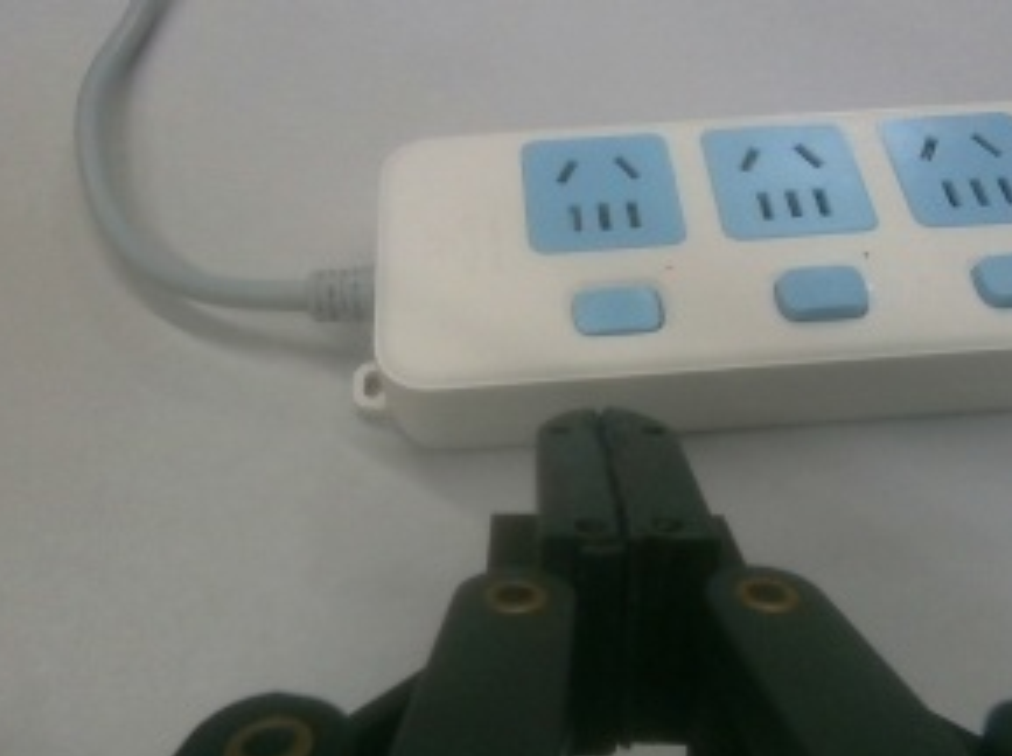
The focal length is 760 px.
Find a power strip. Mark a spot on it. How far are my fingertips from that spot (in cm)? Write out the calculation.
Where the fingertips would meet: at (591, 464), depth ≈ 11.2 cm
Power strip: at (873, 264), depth ≈ 15.9 cm
Ahead = object depth - fingertip depth = 15.9 - 11.2 = 4.7 cm
Right of the fingertips ≈ 6.3 cm
Down from the fingertips ≈ -3.9 cm
Distance = sqrt(ahead^2 + right^2 + down^2) = sqrt(4.7^2 + 6.3^2 + (-3.9)^2) = 8.8 cm
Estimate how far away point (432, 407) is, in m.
0.15
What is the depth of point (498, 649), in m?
0.07
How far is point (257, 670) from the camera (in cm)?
15.3
